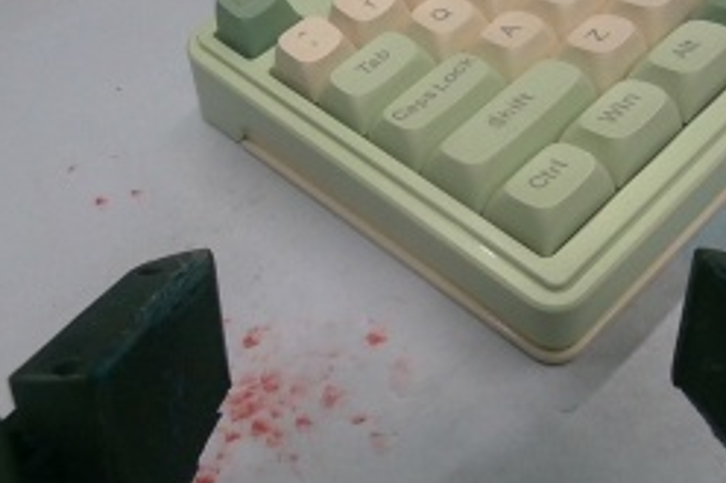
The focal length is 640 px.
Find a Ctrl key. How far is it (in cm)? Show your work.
Location: (557, 191)
Endpoints: (513, 235), (594, 155)
Apparent span = √((594 - 513)² + (235 - 155)²) = 114 px
True span ≈ 2.3 cm
Depth = focal length × true span / apparent span = 640 × 2.3 / 114 = 12.9 cm
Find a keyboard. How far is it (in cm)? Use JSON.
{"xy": [525, 121], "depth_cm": 13.7}
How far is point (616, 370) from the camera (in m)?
0.14
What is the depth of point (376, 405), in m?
0.14
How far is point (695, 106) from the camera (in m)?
0.14
